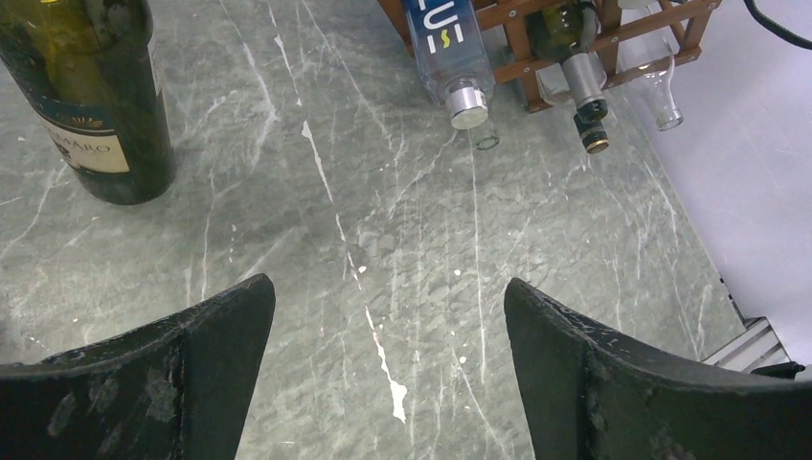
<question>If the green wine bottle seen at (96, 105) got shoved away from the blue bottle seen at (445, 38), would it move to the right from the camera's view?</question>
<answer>No.</answer>
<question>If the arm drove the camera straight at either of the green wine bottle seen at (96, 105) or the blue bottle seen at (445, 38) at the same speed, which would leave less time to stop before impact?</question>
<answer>The green wine bottle.</answer>
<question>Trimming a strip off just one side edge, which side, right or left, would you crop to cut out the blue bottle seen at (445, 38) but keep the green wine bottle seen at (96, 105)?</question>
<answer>Right.</answer>
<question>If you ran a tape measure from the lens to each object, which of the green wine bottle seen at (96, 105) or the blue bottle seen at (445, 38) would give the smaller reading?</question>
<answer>The green wine bottle.</answer>
